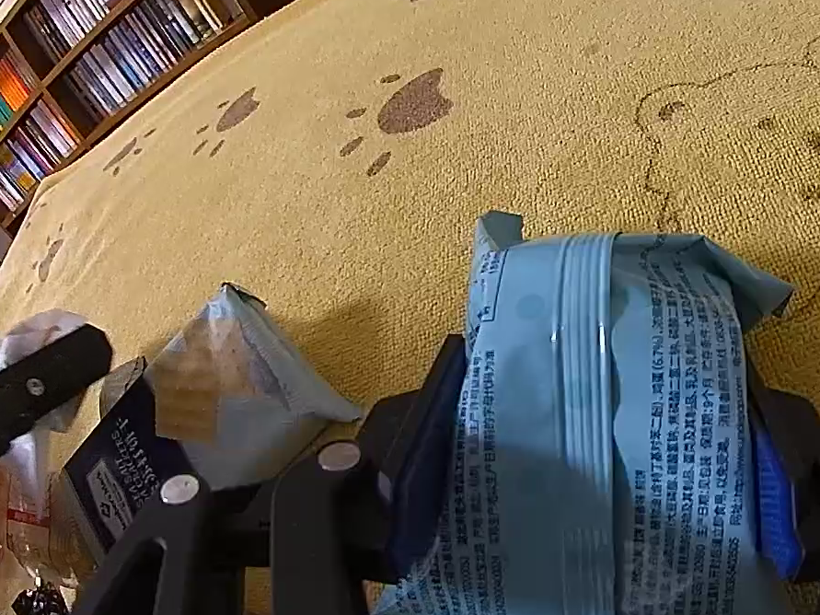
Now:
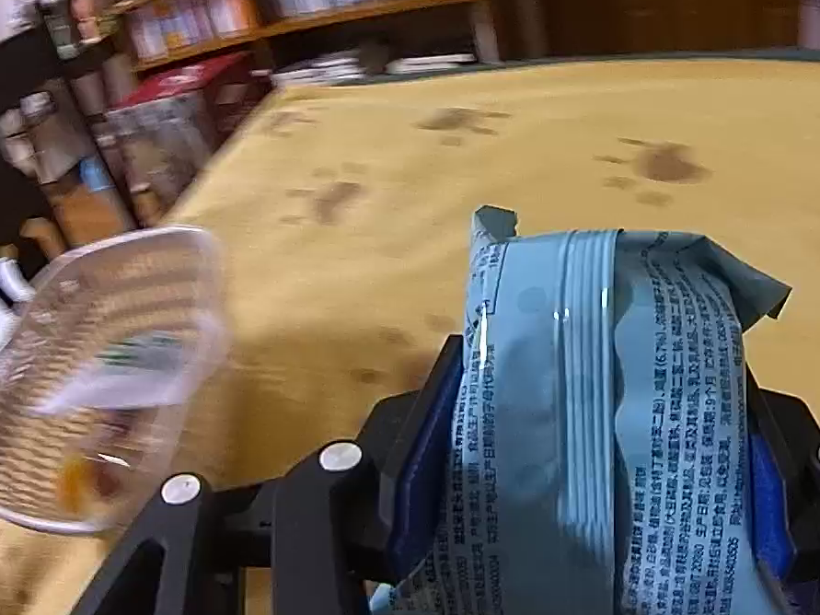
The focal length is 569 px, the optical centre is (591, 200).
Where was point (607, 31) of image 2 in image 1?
hidden
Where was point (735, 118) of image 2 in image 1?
[307, 37]
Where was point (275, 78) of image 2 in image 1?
hidden
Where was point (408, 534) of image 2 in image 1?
on the gripper
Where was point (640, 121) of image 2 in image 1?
[236, 81]
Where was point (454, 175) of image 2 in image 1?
[112, 198]
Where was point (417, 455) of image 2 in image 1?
on the gripper
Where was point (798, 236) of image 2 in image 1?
[309, 123]
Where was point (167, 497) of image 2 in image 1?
on the gripper
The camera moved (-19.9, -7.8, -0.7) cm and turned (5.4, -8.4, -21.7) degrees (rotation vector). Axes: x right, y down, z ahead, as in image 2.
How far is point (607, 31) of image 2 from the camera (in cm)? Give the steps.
Match in image 1: hidden, so can't triangulate
Estimated depth ≈ 165.1 cm
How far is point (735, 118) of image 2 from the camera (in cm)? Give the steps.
Match in image 1: (307, 37)
Lens distortion: too large to triangulate
Estimated depth ≈ 39.2 cm
